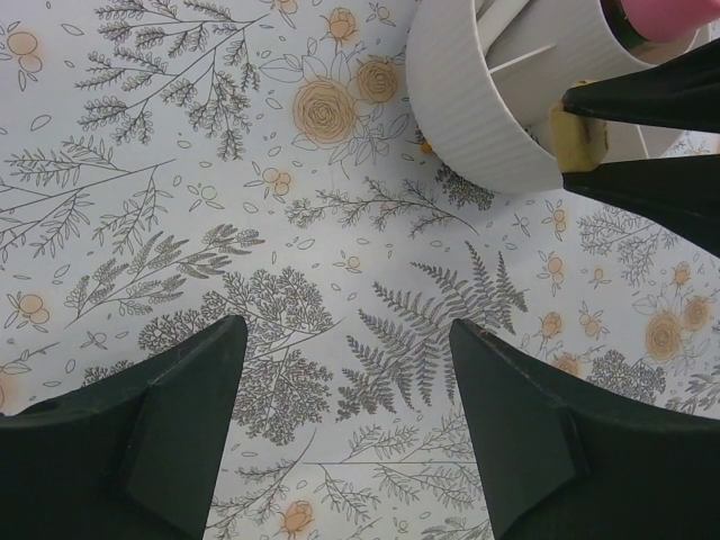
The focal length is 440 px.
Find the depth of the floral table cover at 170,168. 24.2 cm
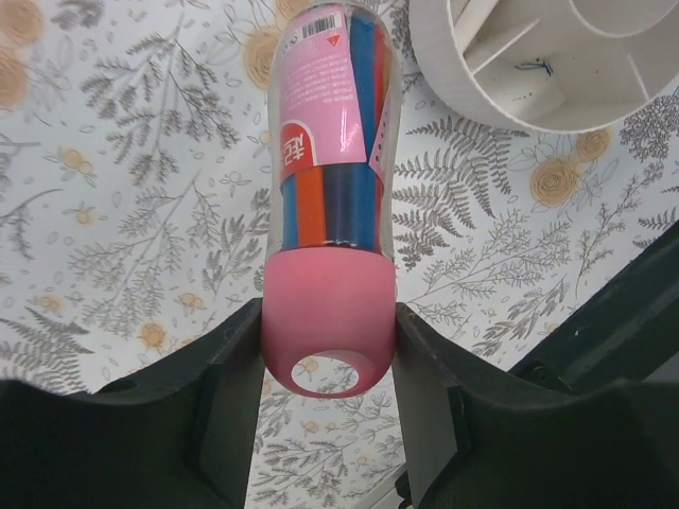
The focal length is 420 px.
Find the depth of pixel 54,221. 30.4 cm
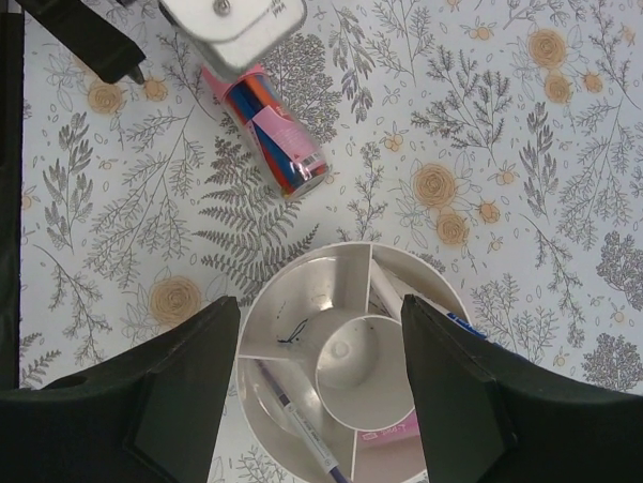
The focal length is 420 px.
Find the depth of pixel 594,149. 39.6 cm
